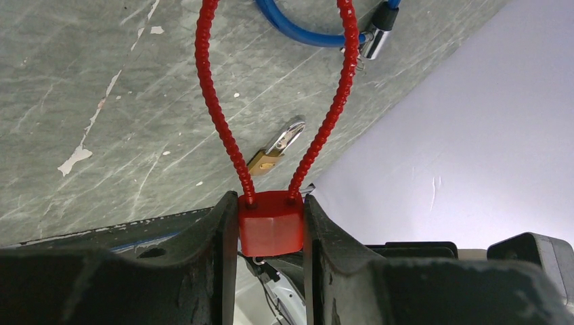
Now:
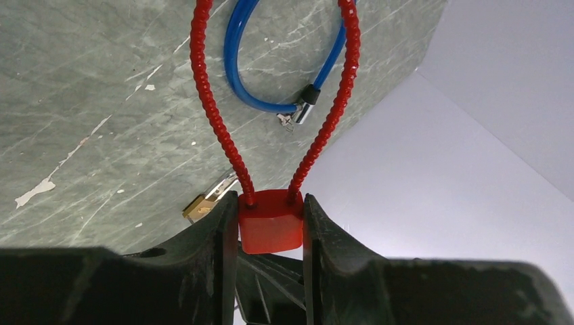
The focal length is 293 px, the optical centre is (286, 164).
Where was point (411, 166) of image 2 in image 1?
[534, 103]
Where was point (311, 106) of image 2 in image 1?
[385, 33]
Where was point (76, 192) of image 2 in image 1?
[118, 157]
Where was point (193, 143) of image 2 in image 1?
[236, 94]
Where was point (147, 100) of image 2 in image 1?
[159, 47]
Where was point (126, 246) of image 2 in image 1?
[193, 203]
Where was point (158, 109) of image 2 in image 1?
[178, 57]
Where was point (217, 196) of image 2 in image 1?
[281, 150]
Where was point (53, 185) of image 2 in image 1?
[89, 152]
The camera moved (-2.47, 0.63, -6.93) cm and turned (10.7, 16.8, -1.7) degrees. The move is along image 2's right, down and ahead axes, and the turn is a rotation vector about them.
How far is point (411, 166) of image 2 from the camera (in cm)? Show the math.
Match in image 1: (534, 103)
Lens distortion: small
Corrected for the turn = (534, 103) rotated by (-10.7, -16.8, 1.7) degrees = (411, 169)
Shift in y = 169 − 166 = 3 px, too small to triangulate
Depth by eye ≈ 79.9 cm
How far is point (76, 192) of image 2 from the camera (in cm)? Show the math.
Match in image 1: (118, 157)
Lens distortion: small
Corrected for the turn = (118, 157) rotated by (-10.7, -16.8, 1.7) degrees = (-28, 210)
Shift in x = -28 − 76 = -104 px
Pixels from centre = -28 − 286 = -314 px
Depth = (focal length × move right − pixels from centre × move ahead) / shift = (293 × (-2.47) − (-314) × (-6.93)) / (-104) = (-723.71 − 2176.02) / (-104) = -2899.73 / (-104) = 27.9 cm
